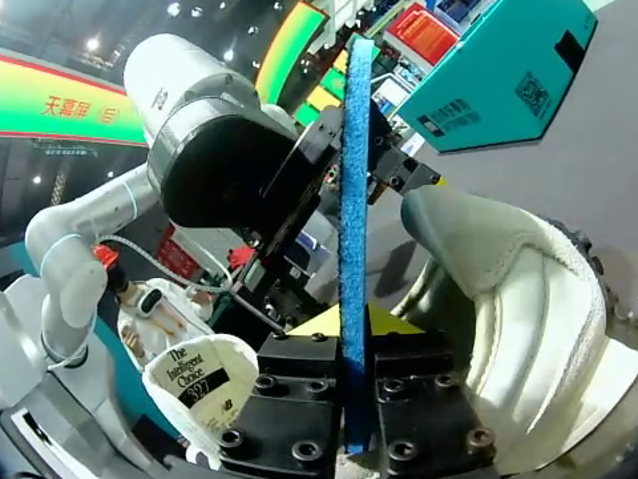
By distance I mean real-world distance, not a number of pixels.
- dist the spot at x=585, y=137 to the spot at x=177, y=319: 1.56 metres
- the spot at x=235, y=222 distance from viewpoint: 0.17 metres
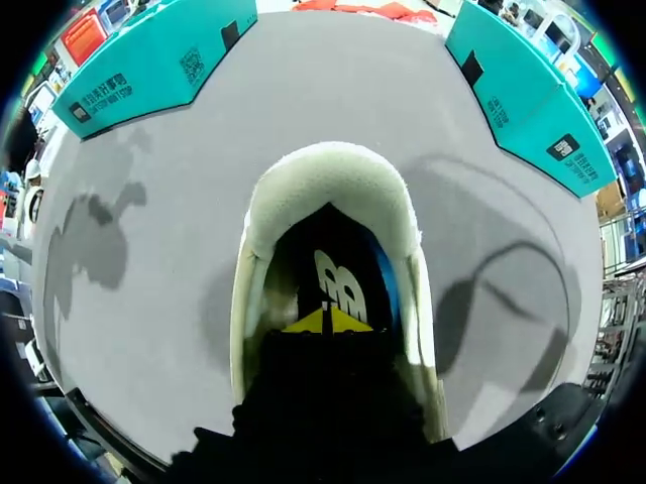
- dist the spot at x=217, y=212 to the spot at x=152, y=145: 0.15 metres
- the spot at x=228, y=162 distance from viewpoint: 0.18 metres
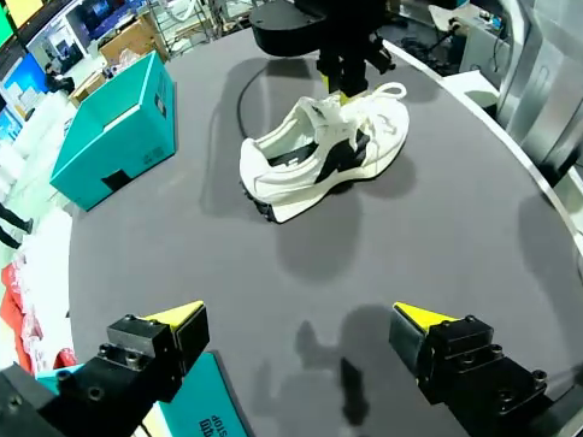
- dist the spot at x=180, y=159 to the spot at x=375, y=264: 0.42 metres
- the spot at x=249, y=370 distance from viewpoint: 0.28 metres
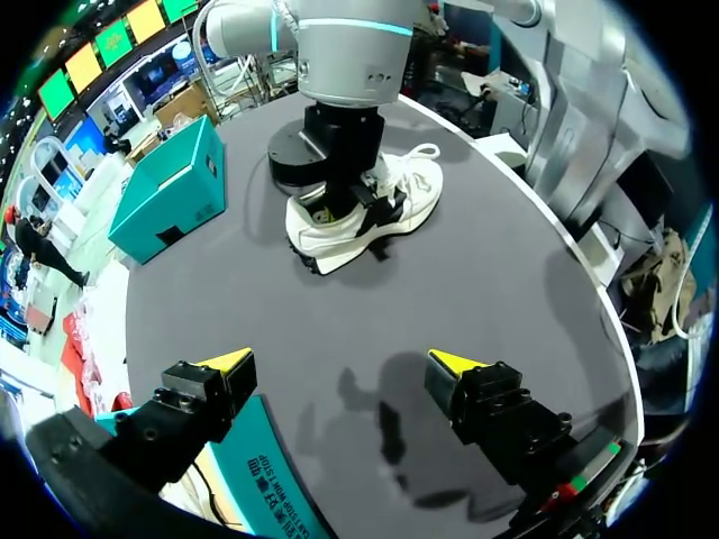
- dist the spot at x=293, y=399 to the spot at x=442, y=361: 0.26 metres
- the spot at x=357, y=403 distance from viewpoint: 0.27 metres
